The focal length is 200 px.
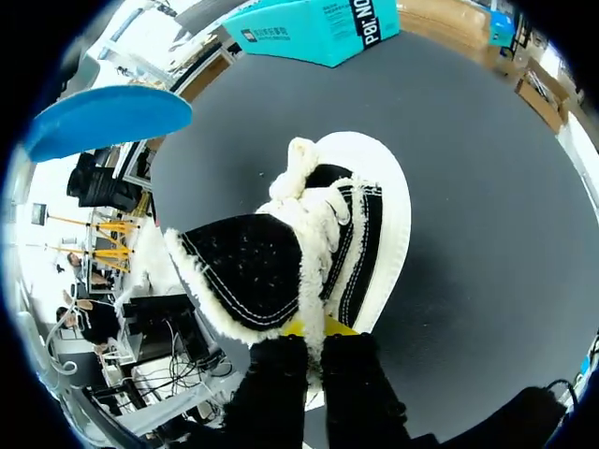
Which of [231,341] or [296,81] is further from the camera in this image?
[296,81]

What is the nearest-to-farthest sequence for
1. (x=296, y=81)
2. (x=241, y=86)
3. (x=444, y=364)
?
(x=444, y=364) → (x=296, y=81) → (x=241, y=86)

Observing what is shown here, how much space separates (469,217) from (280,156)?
242mm

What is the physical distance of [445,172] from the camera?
174mm

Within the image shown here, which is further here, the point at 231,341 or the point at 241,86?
the point at 241,86

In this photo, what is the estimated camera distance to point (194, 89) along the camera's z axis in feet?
2.46

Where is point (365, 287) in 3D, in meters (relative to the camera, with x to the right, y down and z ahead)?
(0.050, 0.046, 0.176)

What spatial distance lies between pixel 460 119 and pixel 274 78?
0.33m

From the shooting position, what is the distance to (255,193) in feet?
0.81

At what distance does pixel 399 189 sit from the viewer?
0.18 meters

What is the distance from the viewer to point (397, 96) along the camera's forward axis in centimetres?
20.1

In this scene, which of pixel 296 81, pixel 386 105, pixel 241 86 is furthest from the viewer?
pixel 241 86

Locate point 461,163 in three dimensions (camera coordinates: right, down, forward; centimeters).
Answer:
(17.5, -8.9, 16.8)

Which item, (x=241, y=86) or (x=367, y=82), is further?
(x=241, y=86)

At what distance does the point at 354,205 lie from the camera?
0.18m

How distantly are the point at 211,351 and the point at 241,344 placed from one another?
0.82 m

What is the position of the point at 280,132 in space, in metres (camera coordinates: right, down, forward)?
(-0.046, -0.153, 0.250)

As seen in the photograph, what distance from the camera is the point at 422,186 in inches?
7.17

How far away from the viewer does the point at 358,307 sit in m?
0.18

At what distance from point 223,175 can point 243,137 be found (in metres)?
0.07

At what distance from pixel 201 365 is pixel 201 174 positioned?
106.2cm

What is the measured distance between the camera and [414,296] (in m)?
0.17

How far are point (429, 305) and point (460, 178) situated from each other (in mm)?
145
